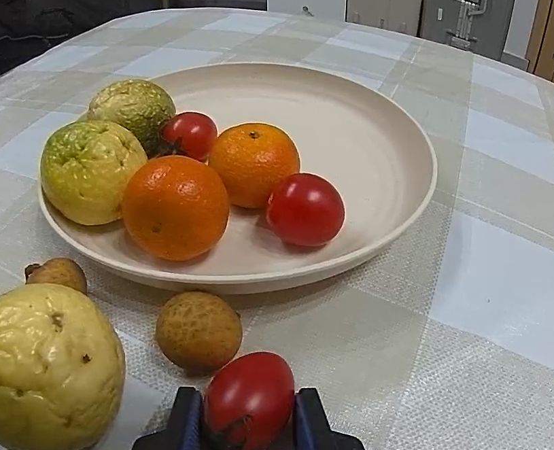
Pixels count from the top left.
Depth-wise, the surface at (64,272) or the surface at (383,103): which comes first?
the surface at (64,272)
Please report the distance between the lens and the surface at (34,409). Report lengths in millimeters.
around 84 mm
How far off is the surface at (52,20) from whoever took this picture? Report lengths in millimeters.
around 750 mm
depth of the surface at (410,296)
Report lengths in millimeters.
around 167 mm
